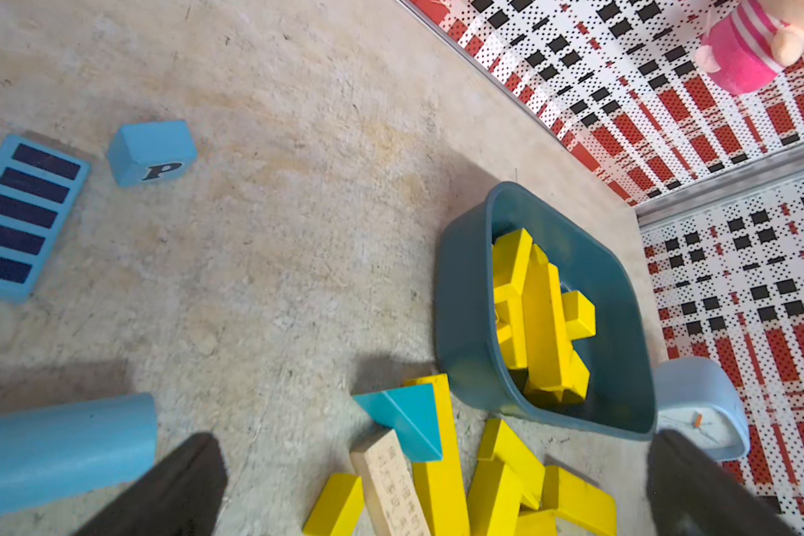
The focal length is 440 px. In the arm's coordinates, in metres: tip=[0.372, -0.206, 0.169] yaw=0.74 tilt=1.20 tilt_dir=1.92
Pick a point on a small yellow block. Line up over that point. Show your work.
Small yellow block: at (341, 504)
Where the gripper would land: (174, 479)
Offset right in the image ≈ 0.073 m
Offset up in the image ≈ -0.008 m
Image right, in the arm's axes = (cos(yaw), sin(yaw)) = (cos(0.74), sin(0.74)) = (0.738, 0.674)
Image up, in the arm's axes = (-sin(yaw), cos(yaw)) = (-0.674, 0.738)
Move = offset right × image right + offset up × image up = 0.073 × (0.738, 0.674) + (-0.008) × (-0.674, 0.738) = (0.059, 0.043) m
New position = tip + move = (0.372, -0.206) + (0.059, 0.043) = (0.431, -0.163) m
Length of the move = √(0.059² + 0.043²) = 0.073 m
Lined up to begin with (within 0.02 m)? 0.073 ≥ 0.02, so no
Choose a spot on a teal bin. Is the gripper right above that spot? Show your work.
Teal bin: at (618, 409)
Where the gripper would land: (174, 479)
Offset right in the image ≈ 0.370 m
Offset up in the image ≈ 0.064 m
Image right, in the arm's axes = (cos(yaw), sin(yaw)) = (cos(0.74), sin(0.74)) = (0.738, 0.674)
Image up, in the arm's axes = (-sin(yaw), cos(yaw)) = (-0.674, 0.738)
Move = offset right × image right + offset up × image up = 0.370 × (0.738, 0.674) + 0.064 × (-0.674, 0.738) = (0.230, 0.297) m
New position = tip + move = (0.372, -0.206) + (0.230, 0.297) = (0.602, 0.091) m
Length of the move = √(0.230² + 0.297²) = 0.376 m
Lined up (within 0.02 m)? 0.376 ≥ 0.02, so no
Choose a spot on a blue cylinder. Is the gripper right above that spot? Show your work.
Blue cylinder: at (11, 463)
Where the gripper would land: (174, 479)
Offset right in the image ≈ -0.058 m
Offset up in the image ≈ 0.002 m
Image right, in the arm's axes = (cos(yaw), sin(yaw)) = (cos(0.74), sin(0.74)) = (0.738, 0.674)
Image up, in the arm's axes = (-sin(yaw), cos(yaw)) = (-0.674, 0.738)
Move = offset right × image right + offset up × image up = -0.058 × (0.738, 0.674) + 0.002 × (-0.674, 0.738) = (-0.044, -0.038) m
New position = tip + move = (0.372, -0.206) + (-0.044, -0.038) = (0.328, -0.244) m
Length of the move = √((-0.044)² + (-0.038)²) = 0.058 m
Lined up (within 0.02 m)? 0.058 ≥ 0.02, so no
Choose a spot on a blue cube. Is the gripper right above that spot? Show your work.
Blue cube: at (154, 154)
Where the gripper would land: (174, 479)
Offset right in the image ≈ -0.055 m
Offset up in the image ≈ 0.118 m
Image right, in the arm's axes = (cos(yaw), sin(yaw)) = (cos(0.74), sin(0.74)) = (0.738, 0.674)
Image up, in the arm's axes = (-sin(yaw), cos(yaw)) = (-0.674, 0.738)
Move = offset right × image right + offset up × image up = -0.055 × (0.738, 0.674) + 0.118 × (-0.674, 0.738) = (-0.120, 0.050) m
New position = tip + move = (0.372, -0.206) + (-0.120, 0.050) = (0.252, -0.156) m
Length of the move = √((-0.120)² + 0.050²) = 0.130 m
Lined up (within 0.02 m)? 0.130 ≥ 0.02, so no
